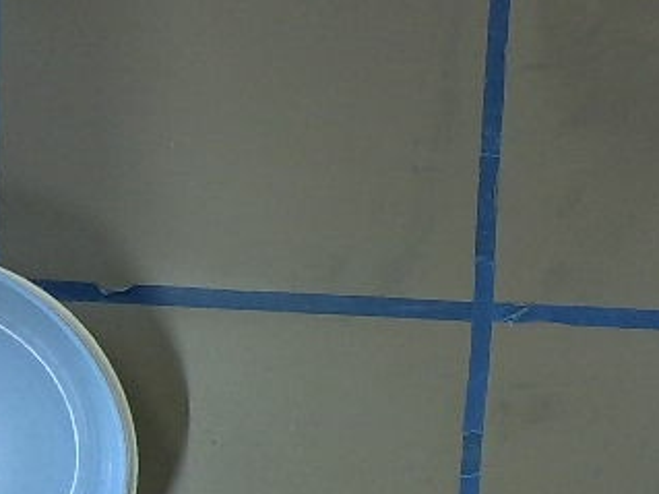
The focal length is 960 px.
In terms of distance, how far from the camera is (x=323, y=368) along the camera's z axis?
0.480 meters

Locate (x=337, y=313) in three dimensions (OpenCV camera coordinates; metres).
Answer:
(0.004, 0.033, 0.479)

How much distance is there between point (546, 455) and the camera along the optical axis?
47.3 centimetres

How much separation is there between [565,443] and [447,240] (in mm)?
119

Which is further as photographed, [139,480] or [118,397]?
[139,480]

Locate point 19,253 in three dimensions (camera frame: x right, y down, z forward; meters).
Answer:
(-0.152, 0.004, 0.490)

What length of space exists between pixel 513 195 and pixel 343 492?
17.2cm

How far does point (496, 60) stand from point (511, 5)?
27 mm

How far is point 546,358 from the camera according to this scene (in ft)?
1.546

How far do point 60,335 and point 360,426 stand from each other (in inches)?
5.94

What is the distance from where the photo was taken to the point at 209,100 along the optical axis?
0.482m

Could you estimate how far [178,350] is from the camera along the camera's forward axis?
485 millimetres

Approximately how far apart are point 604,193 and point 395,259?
4.24 inches

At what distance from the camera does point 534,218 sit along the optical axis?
1.545ft

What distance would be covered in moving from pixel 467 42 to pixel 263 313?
0.165m

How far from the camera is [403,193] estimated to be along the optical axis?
0.476 metres

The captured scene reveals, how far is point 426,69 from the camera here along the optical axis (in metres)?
0.475

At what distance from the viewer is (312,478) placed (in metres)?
0.482

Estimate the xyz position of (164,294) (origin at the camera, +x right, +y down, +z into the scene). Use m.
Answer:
(-0.082, 0.024, 0.485)
